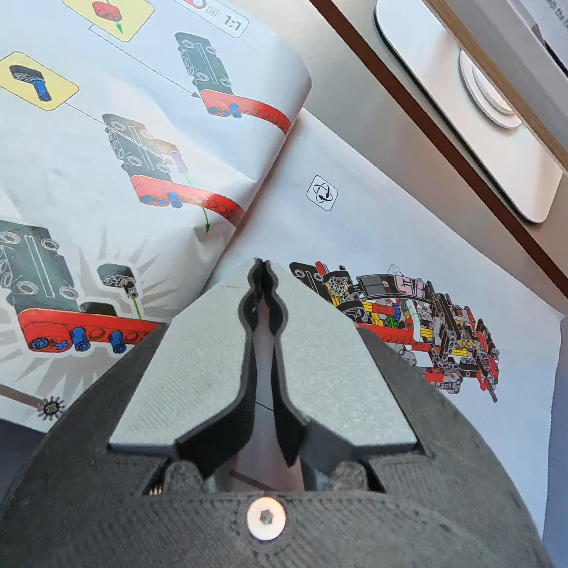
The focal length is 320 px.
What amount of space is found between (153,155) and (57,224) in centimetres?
4.5

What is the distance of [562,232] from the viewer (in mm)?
315

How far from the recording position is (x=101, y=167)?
0.373 ft

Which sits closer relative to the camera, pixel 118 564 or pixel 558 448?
pixel 118 564

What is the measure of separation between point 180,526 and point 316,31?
269mm

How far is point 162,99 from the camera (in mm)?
135

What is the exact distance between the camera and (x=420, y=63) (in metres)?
0.264

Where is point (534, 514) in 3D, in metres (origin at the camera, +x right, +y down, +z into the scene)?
(0.150, 0.140, 0.199)

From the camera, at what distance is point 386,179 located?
0.212 meters

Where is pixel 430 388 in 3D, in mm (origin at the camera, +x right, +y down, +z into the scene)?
(34, 25, 78)

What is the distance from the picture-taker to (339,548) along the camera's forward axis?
4.6 cm

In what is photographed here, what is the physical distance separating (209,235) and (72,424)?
0.082 metres

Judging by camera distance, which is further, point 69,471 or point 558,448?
point 558,448

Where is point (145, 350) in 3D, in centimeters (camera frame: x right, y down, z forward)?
(-3.8, 1.8, 8.4)

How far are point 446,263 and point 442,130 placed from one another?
118 mm

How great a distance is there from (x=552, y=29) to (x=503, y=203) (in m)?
0.130

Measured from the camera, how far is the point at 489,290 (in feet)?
0.764

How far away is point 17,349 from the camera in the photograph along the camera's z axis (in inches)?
3.38

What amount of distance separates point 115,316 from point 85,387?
2.3cm

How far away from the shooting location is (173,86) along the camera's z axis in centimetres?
13.9
